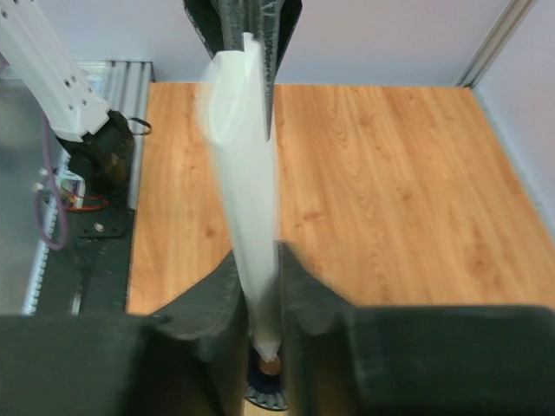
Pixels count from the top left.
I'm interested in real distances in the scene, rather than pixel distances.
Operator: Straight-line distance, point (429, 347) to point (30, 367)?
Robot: 3.4 centimeters.
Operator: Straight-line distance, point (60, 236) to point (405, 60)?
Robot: 76.8 centimeters.
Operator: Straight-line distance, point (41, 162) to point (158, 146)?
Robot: 19.3 centimeters.
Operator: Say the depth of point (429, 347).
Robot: 3.3 centimeters.
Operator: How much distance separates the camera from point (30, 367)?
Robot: 3.1 centimeters.
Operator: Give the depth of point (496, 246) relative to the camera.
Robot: 63.8 centimeters.
